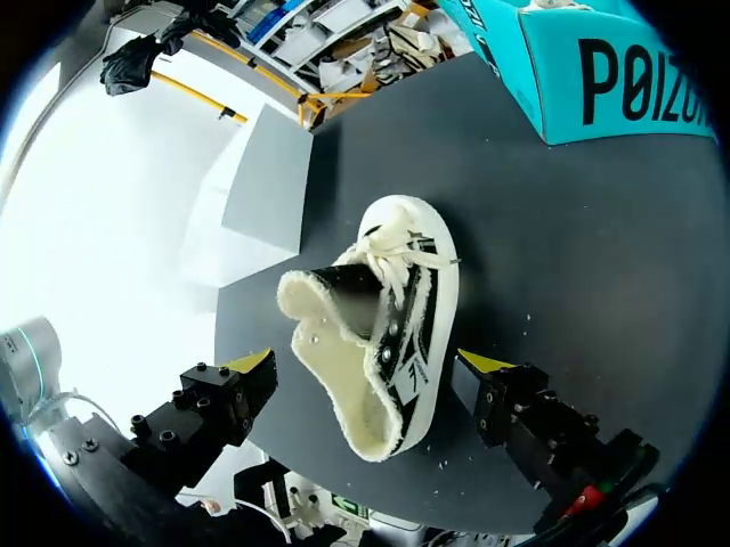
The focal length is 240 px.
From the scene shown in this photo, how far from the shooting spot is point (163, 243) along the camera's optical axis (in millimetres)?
1064

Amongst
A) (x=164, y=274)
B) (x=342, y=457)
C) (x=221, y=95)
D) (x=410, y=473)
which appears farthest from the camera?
(x=221, y=95)

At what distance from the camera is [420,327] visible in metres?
0.181

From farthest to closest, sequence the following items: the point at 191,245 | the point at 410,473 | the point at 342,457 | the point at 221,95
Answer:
the point at 221,95 → the point at 191,245 → the point at 342,457 → the point at 410,473

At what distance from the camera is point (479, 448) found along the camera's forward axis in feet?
0.516

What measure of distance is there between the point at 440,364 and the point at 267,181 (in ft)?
1.173

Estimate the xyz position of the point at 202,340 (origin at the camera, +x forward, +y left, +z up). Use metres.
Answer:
(1.212, 1.031, -0.434)

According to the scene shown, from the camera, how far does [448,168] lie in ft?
0.821

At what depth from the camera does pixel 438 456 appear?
0.177m

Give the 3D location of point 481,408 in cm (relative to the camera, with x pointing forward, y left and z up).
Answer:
(7.4, -4.4, -5.3)

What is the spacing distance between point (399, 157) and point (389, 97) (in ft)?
0.544

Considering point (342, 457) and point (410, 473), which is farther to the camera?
point (342, 457)

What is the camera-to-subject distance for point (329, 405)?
0.899ft

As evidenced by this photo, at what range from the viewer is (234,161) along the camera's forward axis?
50.4cm

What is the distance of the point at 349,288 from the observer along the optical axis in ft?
0.491

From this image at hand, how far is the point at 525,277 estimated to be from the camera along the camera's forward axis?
0.179m

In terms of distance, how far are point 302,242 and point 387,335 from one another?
27.9cm

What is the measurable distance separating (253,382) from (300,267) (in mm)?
303

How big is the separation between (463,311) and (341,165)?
0.986 feet

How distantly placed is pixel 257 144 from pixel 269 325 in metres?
0.317

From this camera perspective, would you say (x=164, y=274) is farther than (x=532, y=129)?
Yes

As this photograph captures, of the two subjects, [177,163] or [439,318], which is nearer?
[439,318]

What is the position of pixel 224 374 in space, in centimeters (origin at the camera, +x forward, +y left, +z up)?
(7.1, 5.2, -3.8)
